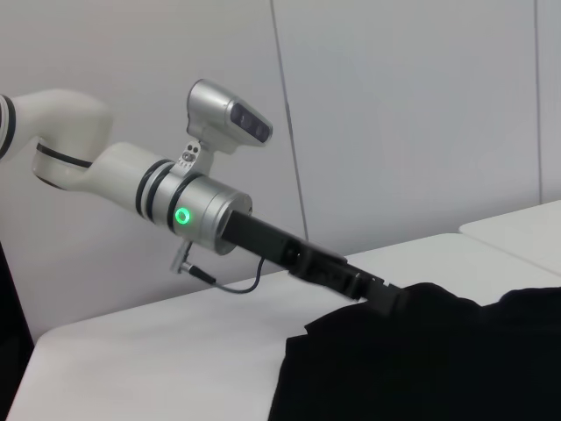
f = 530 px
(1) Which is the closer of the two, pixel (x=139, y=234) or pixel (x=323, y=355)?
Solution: Pixel (x=323, y=355).
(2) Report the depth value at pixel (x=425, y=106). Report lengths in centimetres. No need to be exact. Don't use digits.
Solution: Seventy-seven centimetres.
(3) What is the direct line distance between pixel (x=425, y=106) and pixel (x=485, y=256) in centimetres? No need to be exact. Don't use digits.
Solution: Twenty-four centimetres.
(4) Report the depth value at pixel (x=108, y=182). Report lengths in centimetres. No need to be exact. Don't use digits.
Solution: Forty-five centimetres.
